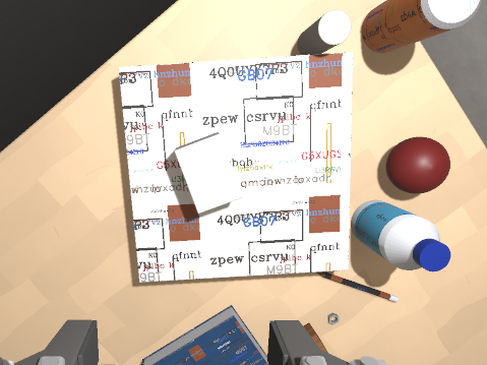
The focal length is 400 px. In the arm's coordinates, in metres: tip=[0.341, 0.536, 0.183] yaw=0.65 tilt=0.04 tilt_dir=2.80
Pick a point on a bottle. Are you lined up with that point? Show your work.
Bottle: at (400, 236)
Going straight down, the gripper lands at: (191, 194)
Gap right in the picture ~ 0.217 m
Gap up in the picture ~ -0.038 m
Picture right, in the arm's axes = (cos(yaw), sin(yaw)) = (cos(0.65), sin(0.65)) = (0.796, 0.605)
Picture up, in the arm's axes = (-sin(yaw), cos(yaw)) = (-0.605, 0.796)
Move = gap right * picture right + gap up * picture up = 0.217 * (0.796, 0.605) + (-0.038) * (-0.605, 0.796) = (0.196, 0.101) m
Target = tip + move = (0.341, 0.536) + (0.196, 0.101) = (0.537, 0.637) m
Length of the move = sqrt(0.196**2 + 0.101**2) = 0.220 m
Lined up (within 0.02 m)? 0.220 >= 0.02, so no
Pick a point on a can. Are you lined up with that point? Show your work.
Can: at (424, 8)
Going straight down, the gripper lands at: (191, 194)
Gap right in the picture ~ 0.199 m
Gap up in the picture ~ 0.173 m
Picture right, in the arm's axes = (cos(yaw), sin(yaw)) = (cos(0.65), sin(0.65)) = (0.796, 0.605)
Picture up, in the arm's axes = (-sin(yaw), cos(yaw)) = (-0.605, 0.796)
Move = gap right * picture right + gap up * picture up = 0.199 * (0.796, 0.605) + 0.173 * (-0.605, 0.796) = (0.054, 0.258) m
Target = tip + move = (0.341, 0.536) + (0.054, 0.258) = (0.395, 0.794) m
Length of the move = sqrt(0.054**2 + 0.258**2) = 0.264 m
Lined up (within 0.02 m)? 0.264 >= 0.02, so no
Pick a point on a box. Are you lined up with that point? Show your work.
Box: at (269, 157)
Going straight down, the gripper lands at: (191, 194)
Gap right in the picture ~ 0.089 m
Gap up in the picture ~ 0.036 m
Picture right, in the arm's axes = (cos(yaw), sin(yaw)) = (cos(0.65), sin(0.65)) = (0.796, 0.605)
Picture up, in the arm's axes = (-sin(yaw), cos(yaw)) = (-0.605, 0.796)
Move = gap right * picture right + gap up * picture up = 0.089 * (0.796, 0.605) + 0.036 * (-0.605, 0.796) = (0.049, 0.083) m
Target = tip + move = (0.341, 0.536) + (0.049, 0.083) = (0.390, 0.619) m
Length of the move = sqrt(0.049**2 + 0.083**2) = 0.096 m
Lined up (within 0.02 m)? 0.096 >= 0.02, so no
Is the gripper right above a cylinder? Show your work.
Cylinder: at (324, 33)
Going straight down, the gripper lands at: (191, 194)
Gap right in the picture ~ 0.129 m
Gap up in the picture ~ 0.161 m
Picture right, in the arm's axes = (cos(yaw), sin(yaw)) = (cos(0.65), sin(0.65)) = (0.796, 0.605)
Picture up, in the arm's axes = (-sin(yaw), cos(yaw)) = (-0.605, 0.796)
Move = gap right * picture right + gap up * picture up = 0.129 * (0.796, 0.605) + 0.161 * (-0.605, 0.796) = (0.005, 0.206) m
Target = tip + move = (0.341, 0.536) + (0.005, 0.206) = (0.346, 0.742) m
Length of the move = sqrt(0.005**2 + 0.206**2) = 0.206 m
Lined up (within 0.02 m)? 0.206 >= 0.02, so no
